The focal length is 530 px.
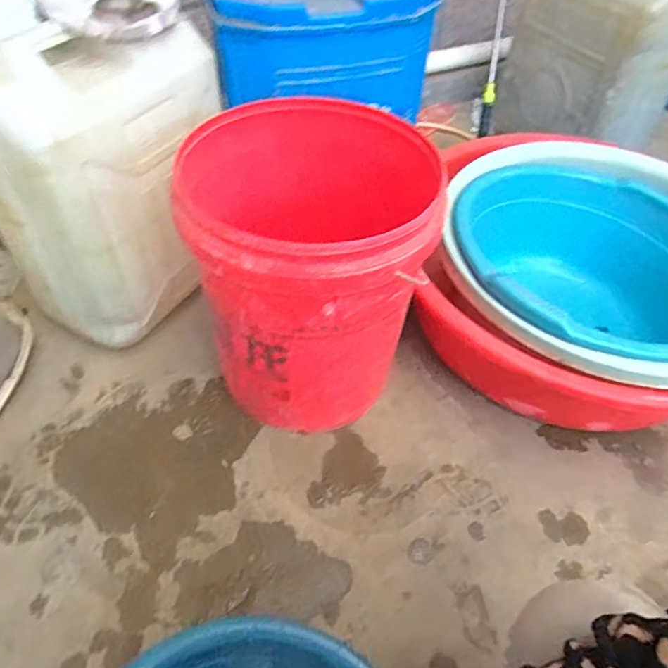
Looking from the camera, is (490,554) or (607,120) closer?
(490,554)

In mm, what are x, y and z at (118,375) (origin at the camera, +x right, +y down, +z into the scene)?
(-342, 66, 833)

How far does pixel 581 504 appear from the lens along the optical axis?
73.5 cm

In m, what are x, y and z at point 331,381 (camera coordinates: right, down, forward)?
(-0.003, 0.061, 0.680)

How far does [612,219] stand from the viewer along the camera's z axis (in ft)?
2.99

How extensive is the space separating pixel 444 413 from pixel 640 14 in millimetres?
831

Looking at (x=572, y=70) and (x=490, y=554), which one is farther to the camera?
(x=572, y=70)

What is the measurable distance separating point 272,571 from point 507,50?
1.25 metres

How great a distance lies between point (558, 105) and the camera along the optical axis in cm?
115.0

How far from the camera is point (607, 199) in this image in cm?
91.0

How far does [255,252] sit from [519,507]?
50.9 centimetres

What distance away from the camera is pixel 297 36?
0.74 meters

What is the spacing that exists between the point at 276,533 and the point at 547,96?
1079 mm

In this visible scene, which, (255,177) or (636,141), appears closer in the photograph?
(255,177)

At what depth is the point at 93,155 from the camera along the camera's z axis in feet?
2.03

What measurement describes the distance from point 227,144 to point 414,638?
2.098ft

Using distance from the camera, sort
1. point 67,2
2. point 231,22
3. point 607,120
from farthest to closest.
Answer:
point 607,120 > point 231,22 > point 67,2

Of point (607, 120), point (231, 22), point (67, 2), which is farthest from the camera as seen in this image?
point (607, 120)

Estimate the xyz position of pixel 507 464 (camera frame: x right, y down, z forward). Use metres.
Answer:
(0.250, 0.188, 0.763)

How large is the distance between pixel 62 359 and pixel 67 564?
0.33 meters

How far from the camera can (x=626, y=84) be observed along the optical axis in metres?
1.04

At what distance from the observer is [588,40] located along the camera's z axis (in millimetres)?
1057

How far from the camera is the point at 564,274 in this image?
956 mm
